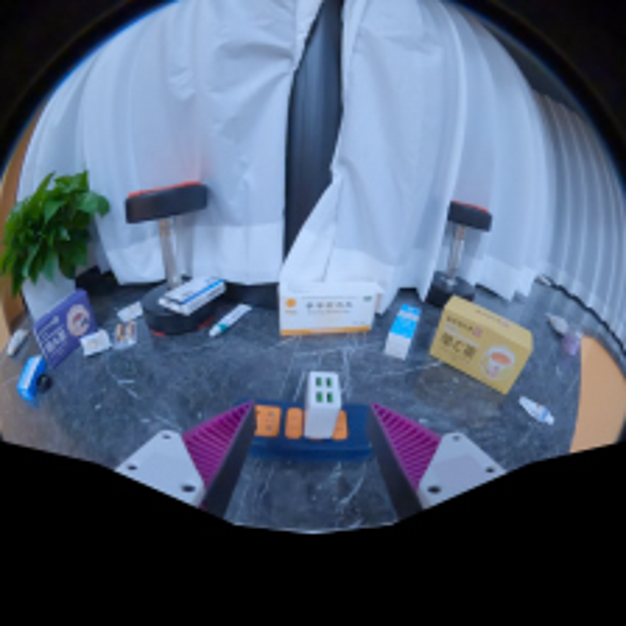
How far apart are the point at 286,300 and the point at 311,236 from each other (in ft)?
0.398

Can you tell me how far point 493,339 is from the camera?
0.973 ft

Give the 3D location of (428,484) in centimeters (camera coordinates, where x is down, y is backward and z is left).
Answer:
(6.3, -6.4, -4.2)

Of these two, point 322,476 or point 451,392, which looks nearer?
point 322,476

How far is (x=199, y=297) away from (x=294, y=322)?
17.3 cm

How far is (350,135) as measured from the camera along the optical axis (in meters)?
0.337

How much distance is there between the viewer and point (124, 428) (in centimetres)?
21.7

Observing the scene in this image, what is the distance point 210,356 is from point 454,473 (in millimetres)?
376

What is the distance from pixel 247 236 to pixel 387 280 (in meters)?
0.271

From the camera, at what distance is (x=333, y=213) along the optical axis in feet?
1.344

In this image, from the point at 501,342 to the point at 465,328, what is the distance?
0.068 metres

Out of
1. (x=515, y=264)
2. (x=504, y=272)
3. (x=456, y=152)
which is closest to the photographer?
(x=456, y=152)

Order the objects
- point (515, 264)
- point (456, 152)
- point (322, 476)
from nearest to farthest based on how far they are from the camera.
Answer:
point (322, 476) → point (456, 152) → point (515, 264)

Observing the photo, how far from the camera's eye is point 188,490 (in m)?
0.061

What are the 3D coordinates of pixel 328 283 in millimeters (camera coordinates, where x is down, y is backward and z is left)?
(-52, -447, -28)

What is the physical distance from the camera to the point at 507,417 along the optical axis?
25.5 cm

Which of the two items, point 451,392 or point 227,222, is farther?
point 227,222

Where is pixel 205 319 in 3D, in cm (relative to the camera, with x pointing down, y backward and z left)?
(1.6, -45.0, 21.2)

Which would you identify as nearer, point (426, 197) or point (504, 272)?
point (426, 197)

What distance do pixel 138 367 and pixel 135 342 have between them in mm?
80

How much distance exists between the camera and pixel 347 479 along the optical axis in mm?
210

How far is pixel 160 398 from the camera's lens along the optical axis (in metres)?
0.278

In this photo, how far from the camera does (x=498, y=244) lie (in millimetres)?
594
